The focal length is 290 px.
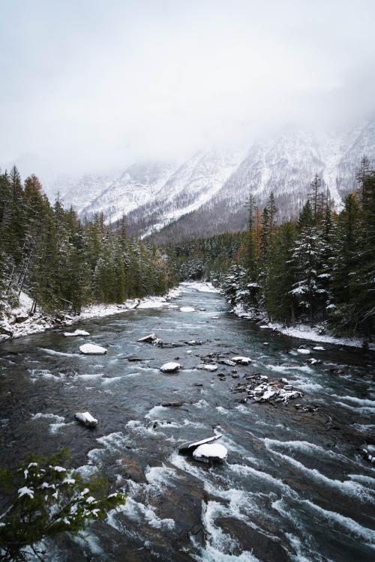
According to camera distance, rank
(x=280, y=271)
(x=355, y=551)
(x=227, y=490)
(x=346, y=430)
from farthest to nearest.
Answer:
(x=280, y=271)
(x=346, y=430)
(x=227, y=490)
(x=355, y=551)

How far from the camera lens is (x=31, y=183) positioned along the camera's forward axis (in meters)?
66.7

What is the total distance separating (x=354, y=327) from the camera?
3006 cm

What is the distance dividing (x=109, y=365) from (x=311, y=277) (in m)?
26.0

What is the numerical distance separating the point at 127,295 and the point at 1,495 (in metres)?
62.5

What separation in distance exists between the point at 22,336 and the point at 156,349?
15.9 meters

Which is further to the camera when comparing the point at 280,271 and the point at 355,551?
the point at 280,271

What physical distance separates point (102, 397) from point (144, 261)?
61405 mm

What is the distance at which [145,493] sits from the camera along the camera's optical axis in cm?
1002

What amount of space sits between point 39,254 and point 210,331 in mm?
25429

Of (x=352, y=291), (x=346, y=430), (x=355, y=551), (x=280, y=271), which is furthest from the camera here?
(x=280, y=271)

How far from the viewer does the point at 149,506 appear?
372 inches

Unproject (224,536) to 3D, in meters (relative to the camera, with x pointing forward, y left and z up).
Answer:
(8.42, -1.07, -7.37)

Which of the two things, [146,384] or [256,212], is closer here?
[146,384]

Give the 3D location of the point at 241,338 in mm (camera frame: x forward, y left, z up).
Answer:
(34531, -6412, -6765)

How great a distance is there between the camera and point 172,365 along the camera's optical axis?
22922 millimetres

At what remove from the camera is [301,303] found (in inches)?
1457

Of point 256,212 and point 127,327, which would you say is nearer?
point 127,327

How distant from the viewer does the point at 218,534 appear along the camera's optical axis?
27.8 feet

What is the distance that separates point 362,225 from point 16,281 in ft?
141

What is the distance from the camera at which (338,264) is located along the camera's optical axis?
31078mm

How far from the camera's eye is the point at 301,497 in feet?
32.7

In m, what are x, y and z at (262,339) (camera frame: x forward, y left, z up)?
(34.06, -8.68, -6.85)
